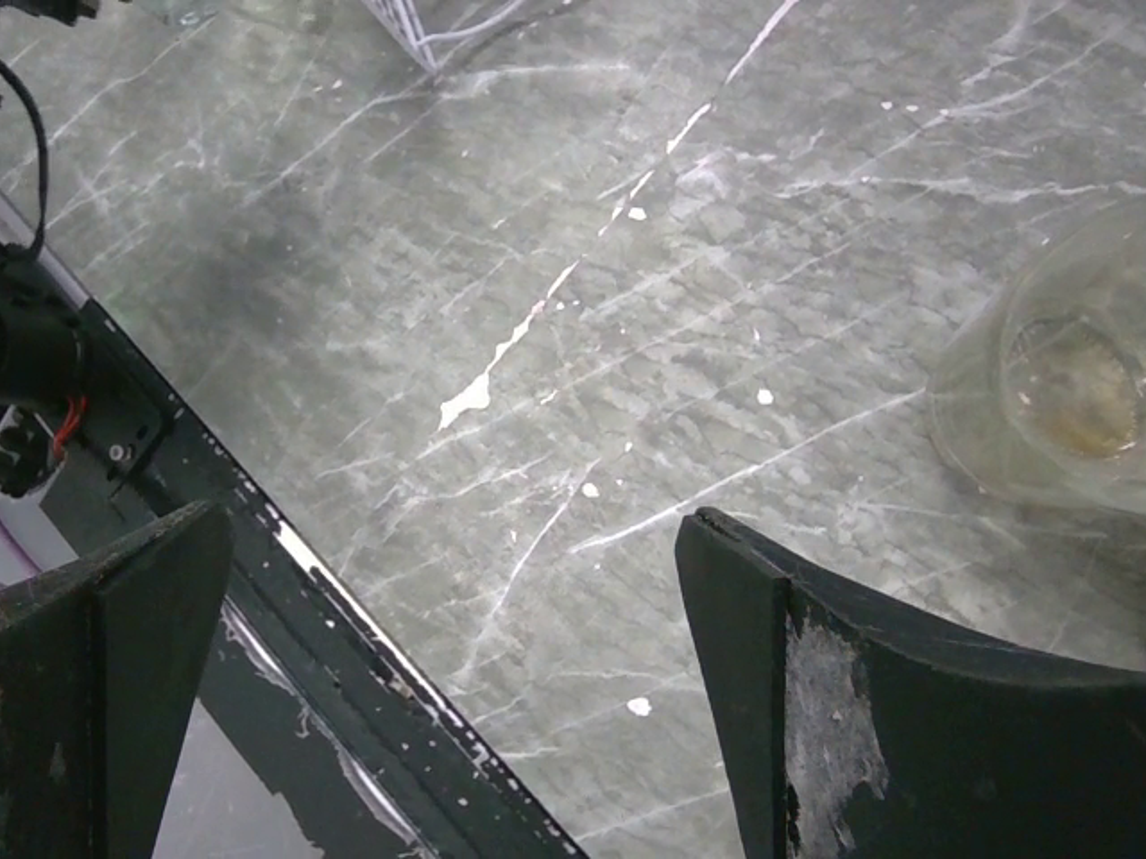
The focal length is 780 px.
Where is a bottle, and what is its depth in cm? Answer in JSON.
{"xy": [1078, 385], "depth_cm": 29.3}
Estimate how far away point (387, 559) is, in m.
0.43
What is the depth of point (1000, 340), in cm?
23.8
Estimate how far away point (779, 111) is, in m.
0.37
